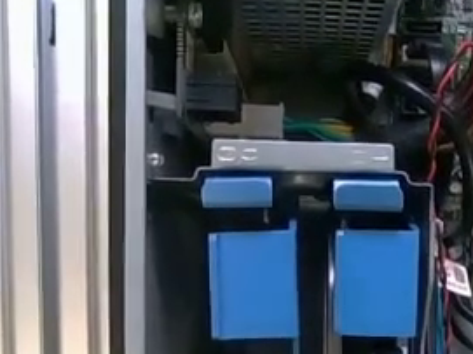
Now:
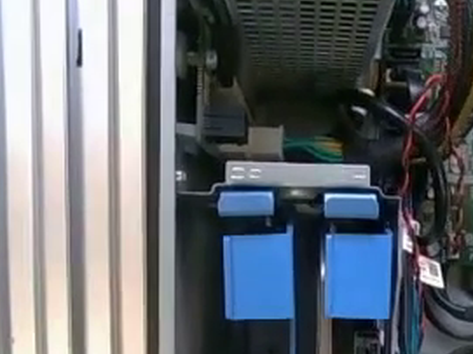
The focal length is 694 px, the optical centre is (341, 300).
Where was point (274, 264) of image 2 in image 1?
[273, 267]
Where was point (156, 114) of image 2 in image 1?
[120, 71]
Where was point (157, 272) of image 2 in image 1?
[123, 279]
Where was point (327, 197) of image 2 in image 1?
[338, 185]
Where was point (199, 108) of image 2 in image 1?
[180, 75]
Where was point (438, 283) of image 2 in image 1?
[465, 291]
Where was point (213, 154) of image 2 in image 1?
[199, 135]
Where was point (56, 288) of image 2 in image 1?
[26, 297]
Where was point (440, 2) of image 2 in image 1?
out of view
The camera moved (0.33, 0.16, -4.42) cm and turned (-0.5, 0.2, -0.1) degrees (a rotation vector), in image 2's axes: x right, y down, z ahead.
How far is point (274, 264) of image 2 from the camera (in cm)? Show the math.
Match in image 1: (273, 267)
Lens distortion: small
With the camera's turn undone = (273, 267) rotated by (0.5, -0.2, 0.1) degrees = (271, 261)
Parallax in x = 271 - 274 = -3 px, too small to triangulate
Depth ≈ 21.4 cm
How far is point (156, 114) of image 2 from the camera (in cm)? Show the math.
Match in image 1: (120, 71)
Lens distortion: small
With the camera's turn undone = (120, 71) rotated by (0.5, -0.2, 0.1) degrees = (117, 64)
Parallax in y = 64 - 114 = -50 px
Pixels from centre = 64 - 300 = -236 px
Depth = (focal length · move down - pixels from centre · move ahead) / parallax = (694 · 0.16 - (-236) · (-4.42)) / (-50) = (111.04 - 1043.12) / (-50) = -932.08 / (-50) = 18.6 cm
